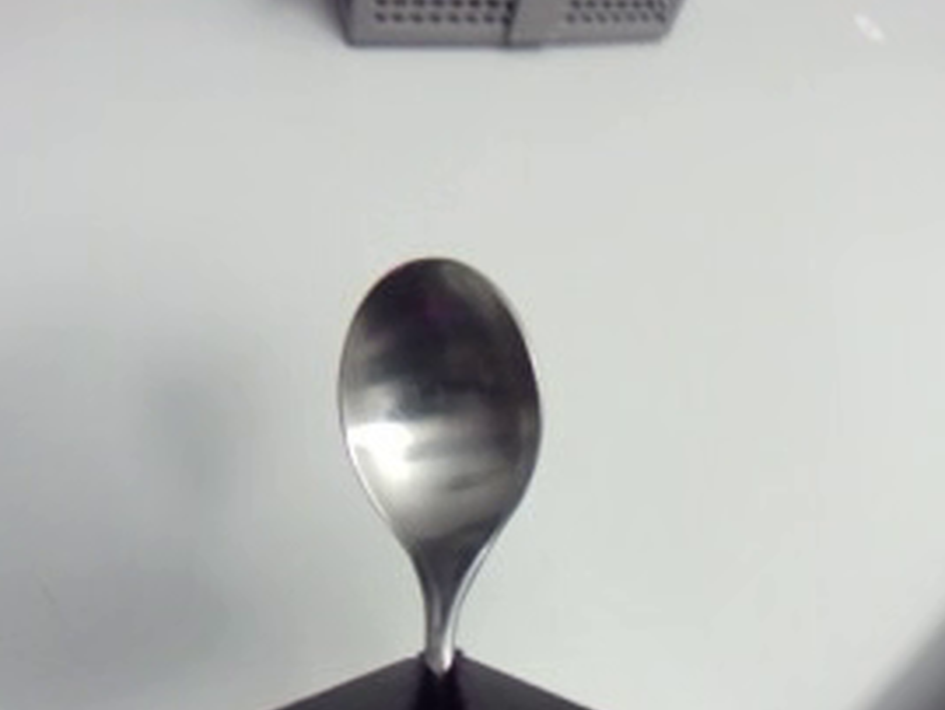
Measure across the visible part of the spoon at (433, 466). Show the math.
Physical span ~ 2.4 cm
Opposite edges: (365, 489), (541, 430)
Span in the image = sqrt((541 - 365)**2 + (489 - 430)**2) = 186 px
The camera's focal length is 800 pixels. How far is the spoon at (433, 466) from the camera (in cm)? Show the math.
Distance from the camera = focal length * physical span / span in the image = 800 * 2.4 / 186 = 10.3 cm
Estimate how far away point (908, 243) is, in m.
0.29
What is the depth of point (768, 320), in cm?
26.1
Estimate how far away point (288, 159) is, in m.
0.26
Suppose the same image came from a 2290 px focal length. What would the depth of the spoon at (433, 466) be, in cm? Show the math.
Distance from the camera = focal length * physical span / span in the image = 2290 * 2.4 / 186 = 29.5 cm
